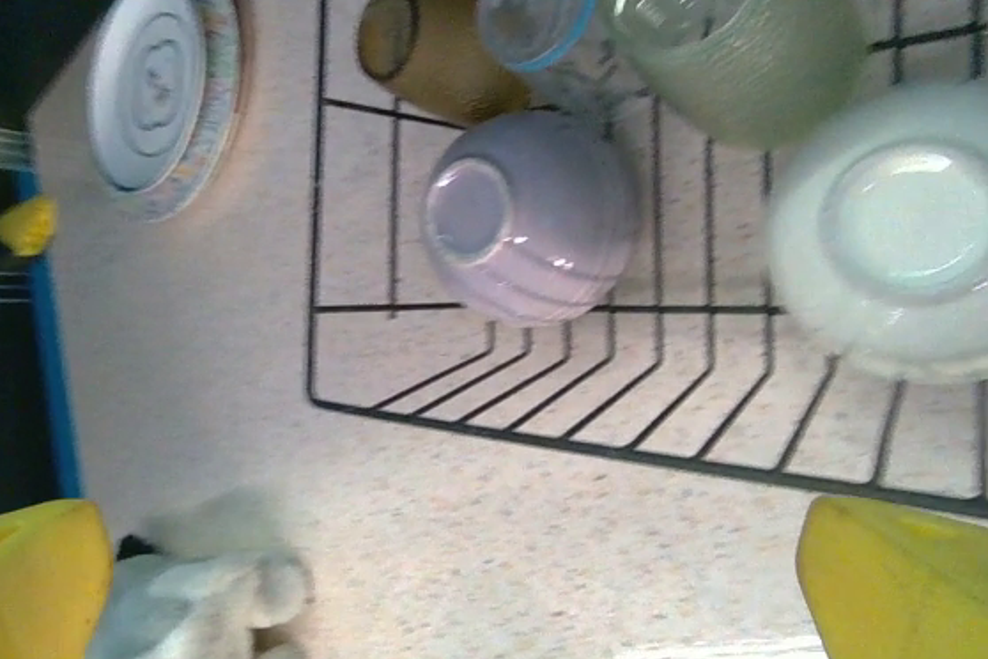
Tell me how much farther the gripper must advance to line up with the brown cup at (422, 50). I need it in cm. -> 28.6 centimeters ahead.
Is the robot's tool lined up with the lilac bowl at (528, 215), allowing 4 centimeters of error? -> no
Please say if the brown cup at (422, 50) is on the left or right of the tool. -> left
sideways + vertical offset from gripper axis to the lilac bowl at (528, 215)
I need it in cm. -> You'd move 3.7 centimeters to the right and 4.1 centimeters down.
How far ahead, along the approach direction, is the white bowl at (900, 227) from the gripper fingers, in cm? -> 13.7 centimeters or so.
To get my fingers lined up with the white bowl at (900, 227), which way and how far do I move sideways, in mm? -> About 145 millimeters to the right, I think.
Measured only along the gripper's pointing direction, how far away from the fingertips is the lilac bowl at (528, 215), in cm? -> Something like 22.7 centimeters.
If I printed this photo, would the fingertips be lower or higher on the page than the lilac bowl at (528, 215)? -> The fingertips are lower in the photo.
